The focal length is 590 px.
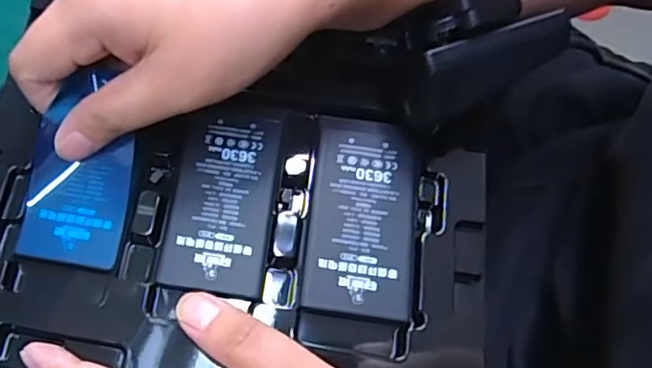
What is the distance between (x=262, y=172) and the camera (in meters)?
0.26

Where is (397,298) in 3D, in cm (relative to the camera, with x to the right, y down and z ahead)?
(2.7, 4.5, 24.0)

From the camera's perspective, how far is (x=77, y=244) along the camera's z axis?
0.23 metres

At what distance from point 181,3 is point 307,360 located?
130 millimetres

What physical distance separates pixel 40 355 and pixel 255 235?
9.6cm

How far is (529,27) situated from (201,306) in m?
0.17

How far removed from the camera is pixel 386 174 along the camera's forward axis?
26.2 cm

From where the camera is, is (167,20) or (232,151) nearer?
(167,20)

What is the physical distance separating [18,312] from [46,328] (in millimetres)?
14

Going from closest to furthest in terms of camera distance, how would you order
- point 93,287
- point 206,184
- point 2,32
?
1. point 93,287
2. point 206,184
3. point 2,32

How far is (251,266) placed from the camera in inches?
9.35

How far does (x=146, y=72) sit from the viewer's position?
0.20 m

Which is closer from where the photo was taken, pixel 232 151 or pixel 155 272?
pixel 155 272

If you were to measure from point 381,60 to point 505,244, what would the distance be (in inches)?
5.83

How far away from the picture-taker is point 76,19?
193mm

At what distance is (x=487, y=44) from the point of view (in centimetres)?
24.3

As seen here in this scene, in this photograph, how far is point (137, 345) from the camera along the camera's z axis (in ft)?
0.70

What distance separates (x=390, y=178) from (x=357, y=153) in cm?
1.8

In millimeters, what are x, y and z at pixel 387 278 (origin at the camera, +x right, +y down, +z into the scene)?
(23, 38, 243)

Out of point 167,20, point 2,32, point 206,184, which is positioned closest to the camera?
point 167,20

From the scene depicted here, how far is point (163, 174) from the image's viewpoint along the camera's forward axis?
25.0 cm

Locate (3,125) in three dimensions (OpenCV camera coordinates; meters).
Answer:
(-0.143, -0.026, 0.241)

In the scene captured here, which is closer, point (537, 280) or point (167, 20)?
point (167, 20)
